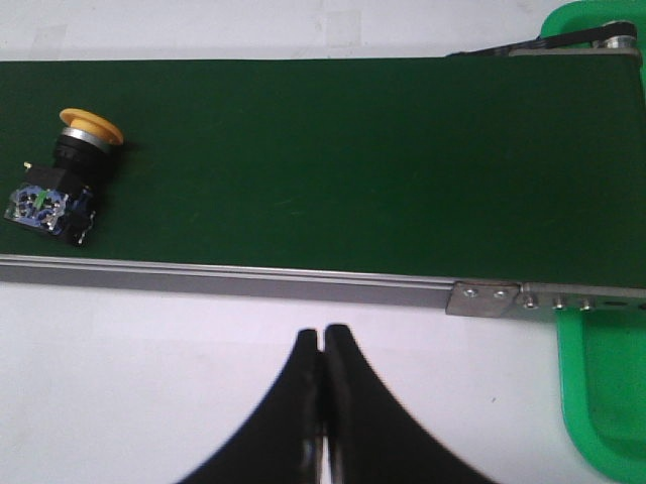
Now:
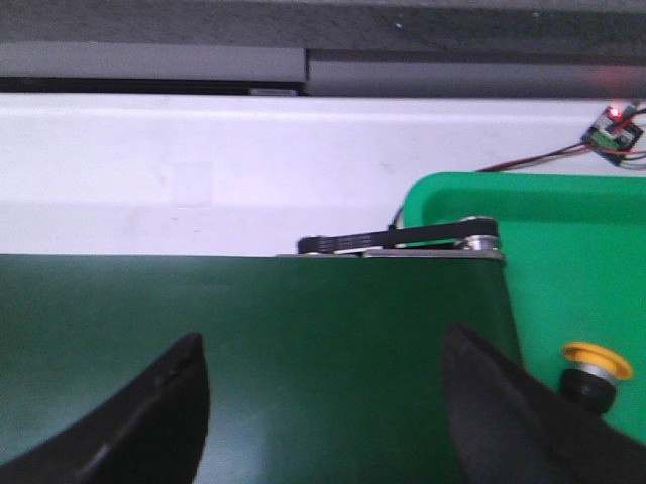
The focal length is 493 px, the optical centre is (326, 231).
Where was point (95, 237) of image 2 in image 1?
hidden
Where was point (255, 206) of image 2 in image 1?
[399, 44]
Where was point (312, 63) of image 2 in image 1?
out of view
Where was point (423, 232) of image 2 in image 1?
[563, 39]
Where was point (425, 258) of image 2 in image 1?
[566, 56]
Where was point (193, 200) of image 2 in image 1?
[345, 41]
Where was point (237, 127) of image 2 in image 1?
out of view
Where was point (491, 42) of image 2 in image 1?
out of view
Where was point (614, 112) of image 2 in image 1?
out of view
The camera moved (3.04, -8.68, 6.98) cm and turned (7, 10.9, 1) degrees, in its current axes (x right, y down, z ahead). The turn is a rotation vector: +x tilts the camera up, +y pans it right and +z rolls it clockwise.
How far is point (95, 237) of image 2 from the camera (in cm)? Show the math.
In image 1: hidden, so can't triangulate
Depth ≈ 35.1 cm
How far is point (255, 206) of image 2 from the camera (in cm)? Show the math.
In image 1: (399, 44)
Lens distortion: small
Without the rotation = (399, 44) rotated by (-7, -10.9, -1) degrees = (301, 111)
Parallax in y = 111 - 206 = -95 px
Pixels from centre = 111 - 231 = -120 px
Depth = (focal length · move down - pixels from centre · move ahead) / parallax = (493 · (-8.68) - (-120) · 6.98) / (-95) = (-4279.24 - (-837.6)) / (-95) = -3441.64 / (-95) = 36.2 cm
